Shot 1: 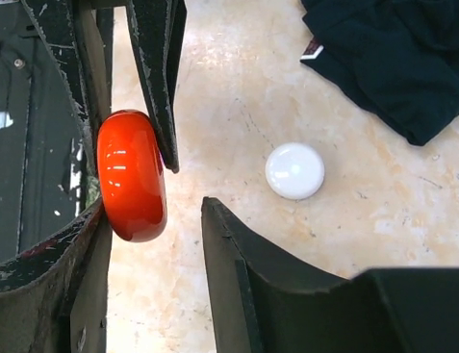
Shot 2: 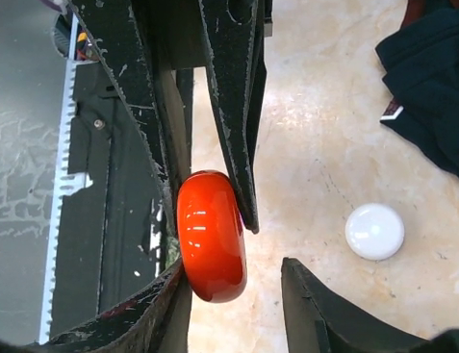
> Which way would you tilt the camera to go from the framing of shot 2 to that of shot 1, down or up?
down
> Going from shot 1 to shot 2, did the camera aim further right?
no
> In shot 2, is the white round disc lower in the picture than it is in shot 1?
yes
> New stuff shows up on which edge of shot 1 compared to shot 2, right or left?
right
